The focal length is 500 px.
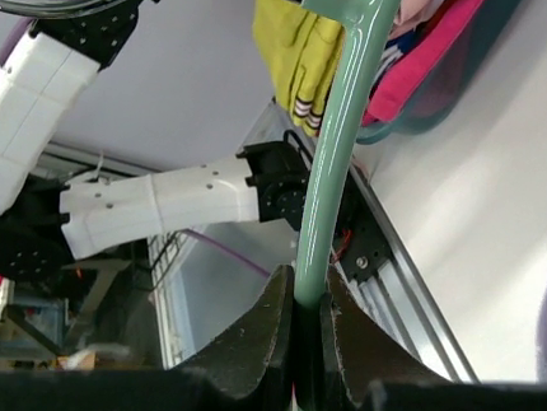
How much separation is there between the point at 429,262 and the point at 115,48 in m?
0.35

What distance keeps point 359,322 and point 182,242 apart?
37.92 inches

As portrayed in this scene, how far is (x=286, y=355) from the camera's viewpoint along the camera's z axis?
3.28 inches

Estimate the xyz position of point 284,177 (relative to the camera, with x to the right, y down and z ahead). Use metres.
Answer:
(0.012, -0.030, 0.536)

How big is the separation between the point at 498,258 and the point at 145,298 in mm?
3007

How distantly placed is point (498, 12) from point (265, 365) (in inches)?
20.60

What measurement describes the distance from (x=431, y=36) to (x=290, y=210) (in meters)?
0.24

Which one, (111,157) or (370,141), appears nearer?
(370,141)

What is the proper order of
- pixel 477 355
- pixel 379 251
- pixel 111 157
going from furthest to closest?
pixel 111 157 → pixel 379 251 → pixel 477 355

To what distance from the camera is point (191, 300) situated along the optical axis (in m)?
0.96

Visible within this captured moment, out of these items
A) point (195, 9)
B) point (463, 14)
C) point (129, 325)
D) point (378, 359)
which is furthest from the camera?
point (129, 325)

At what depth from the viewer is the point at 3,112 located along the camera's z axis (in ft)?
1.32

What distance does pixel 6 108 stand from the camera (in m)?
0.40

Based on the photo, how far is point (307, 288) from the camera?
11.1 centimetres

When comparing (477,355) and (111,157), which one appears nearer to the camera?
(477,355)

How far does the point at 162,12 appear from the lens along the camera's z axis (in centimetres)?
71.2

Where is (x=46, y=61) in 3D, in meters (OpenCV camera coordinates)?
(-0.168, -0.107, 0.385)

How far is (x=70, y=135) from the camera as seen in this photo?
0.82 m

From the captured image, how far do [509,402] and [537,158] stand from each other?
0.46 m

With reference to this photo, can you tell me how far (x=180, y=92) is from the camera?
81.0 cm

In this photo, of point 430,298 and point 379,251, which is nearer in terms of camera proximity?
point 430,298

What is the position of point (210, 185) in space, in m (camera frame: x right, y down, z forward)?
(-0.065, -0.021, 0.532)

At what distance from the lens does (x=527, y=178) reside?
433 millimetres
